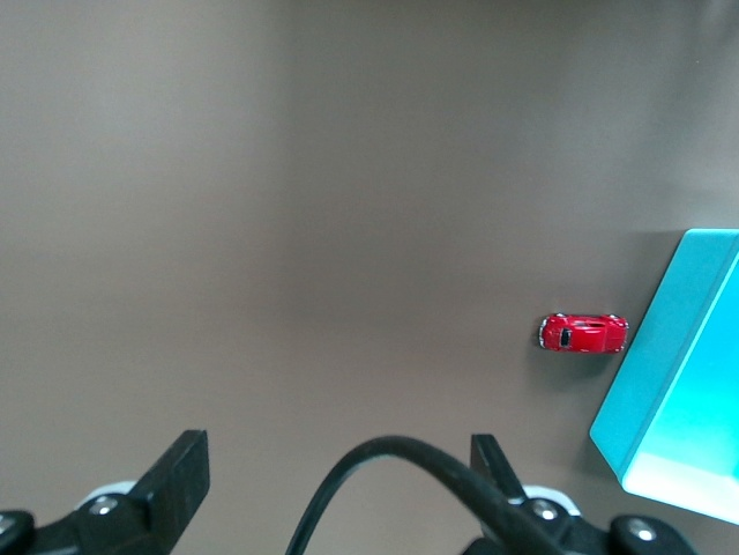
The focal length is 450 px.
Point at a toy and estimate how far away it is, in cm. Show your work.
Position in the image: (562, 332)
Endpoints: (539, 332), (626, 334)
Size in the image = √((626 − 539)² + (334 − 332)²) = 87 px
Real size ≈ 10.0 cm
Distance from the camera = focal length × real size / size in the image = 450 × 10.0 / 87 = 51.7 cm
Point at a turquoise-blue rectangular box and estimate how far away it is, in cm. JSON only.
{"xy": [684, 442], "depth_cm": 59.6}
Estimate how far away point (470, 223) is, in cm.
52.1
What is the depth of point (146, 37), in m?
0.476
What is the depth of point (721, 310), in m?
0.555
